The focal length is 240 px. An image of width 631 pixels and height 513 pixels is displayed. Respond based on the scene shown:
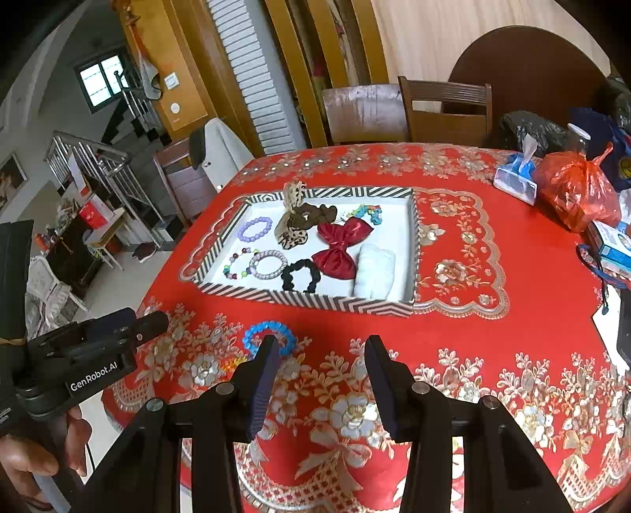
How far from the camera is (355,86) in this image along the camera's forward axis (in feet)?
2.548

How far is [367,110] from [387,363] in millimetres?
1082

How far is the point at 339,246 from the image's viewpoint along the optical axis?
349 millimetres

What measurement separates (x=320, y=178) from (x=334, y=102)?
64.2 centimetres

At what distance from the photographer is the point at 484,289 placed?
271 millimetres

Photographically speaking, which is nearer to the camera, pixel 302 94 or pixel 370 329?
pixel 370 329

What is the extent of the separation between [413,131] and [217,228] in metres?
0.816

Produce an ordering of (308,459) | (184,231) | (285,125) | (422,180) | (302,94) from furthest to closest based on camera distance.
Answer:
1. (184,231)
2. (285,125)
3. (302,94)
4. (422,180)
5. (308,459)

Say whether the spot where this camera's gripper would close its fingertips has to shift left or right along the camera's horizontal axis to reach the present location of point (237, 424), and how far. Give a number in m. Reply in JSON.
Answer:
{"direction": "left", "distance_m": 0.028}

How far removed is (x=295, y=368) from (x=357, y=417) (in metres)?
0.092

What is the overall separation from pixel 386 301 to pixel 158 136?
3896 millimetres

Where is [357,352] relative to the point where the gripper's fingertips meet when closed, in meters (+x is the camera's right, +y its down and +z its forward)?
(0.043, 0.046, 0.138)

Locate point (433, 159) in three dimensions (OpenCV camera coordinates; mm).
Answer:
(283, -298, 498)

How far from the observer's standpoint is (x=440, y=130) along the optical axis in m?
0.749

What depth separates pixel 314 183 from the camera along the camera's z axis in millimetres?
522

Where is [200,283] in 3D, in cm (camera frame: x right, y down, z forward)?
(-18.4, 0.6, 35.2)

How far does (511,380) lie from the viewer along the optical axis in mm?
192

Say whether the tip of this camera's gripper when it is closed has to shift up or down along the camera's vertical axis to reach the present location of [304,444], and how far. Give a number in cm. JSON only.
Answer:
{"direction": "down", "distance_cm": 13.6}

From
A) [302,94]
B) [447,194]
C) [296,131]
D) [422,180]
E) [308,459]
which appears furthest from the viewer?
[296,131]

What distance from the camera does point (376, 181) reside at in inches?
18.62

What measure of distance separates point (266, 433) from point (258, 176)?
615 mm

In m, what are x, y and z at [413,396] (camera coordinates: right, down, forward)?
(0.033, 0.041, 0.074)

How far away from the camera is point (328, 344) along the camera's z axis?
0.924ft

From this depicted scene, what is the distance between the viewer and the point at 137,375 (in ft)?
1.013

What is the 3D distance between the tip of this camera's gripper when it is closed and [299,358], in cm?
16.1

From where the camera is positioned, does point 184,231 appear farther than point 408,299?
Yes

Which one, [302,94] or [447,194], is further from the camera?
[302,94]
